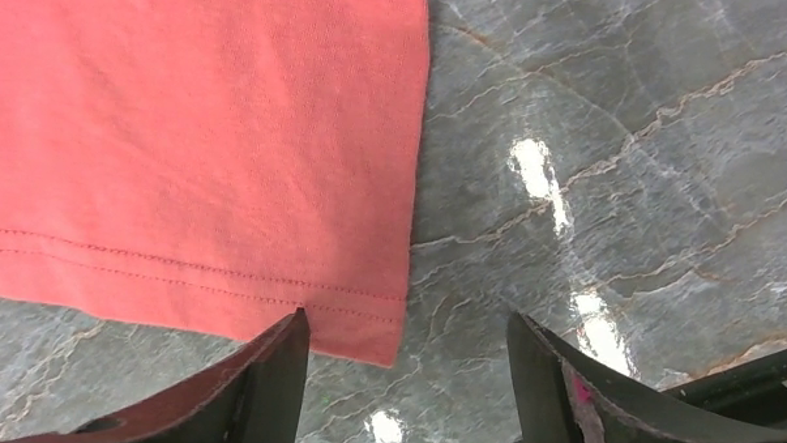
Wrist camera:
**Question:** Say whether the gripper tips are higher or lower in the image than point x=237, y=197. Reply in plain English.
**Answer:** In the image, the gripper tips appear lower than point x=237, y=197.

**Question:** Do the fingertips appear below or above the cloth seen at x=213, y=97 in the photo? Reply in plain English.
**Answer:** In the photo, the fingertips are below the cloth seen at x=213, y=97.

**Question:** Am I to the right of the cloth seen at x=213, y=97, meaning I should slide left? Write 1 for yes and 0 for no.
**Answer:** 1

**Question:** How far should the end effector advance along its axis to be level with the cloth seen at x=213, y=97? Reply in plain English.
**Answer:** The approach depth from the fingertips to the cloth seen at x=213, y=97 is about 0.050 m.

